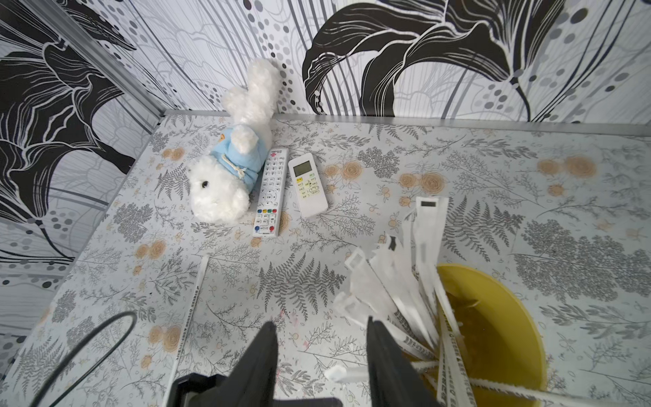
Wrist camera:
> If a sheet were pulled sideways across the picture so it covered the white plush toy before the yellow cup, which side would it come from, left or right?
left
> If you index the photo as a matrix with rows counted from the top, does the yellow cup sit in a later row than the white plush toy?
yes
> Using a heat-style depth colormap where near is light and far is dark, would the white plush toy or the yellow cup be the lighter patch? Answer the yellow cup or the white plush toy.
the yellow cup
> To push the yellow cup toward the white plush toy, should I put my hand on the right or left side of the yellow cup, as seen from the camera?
right
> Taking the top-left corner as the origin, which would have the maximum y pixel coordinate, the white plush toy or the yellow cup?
the yellow cup
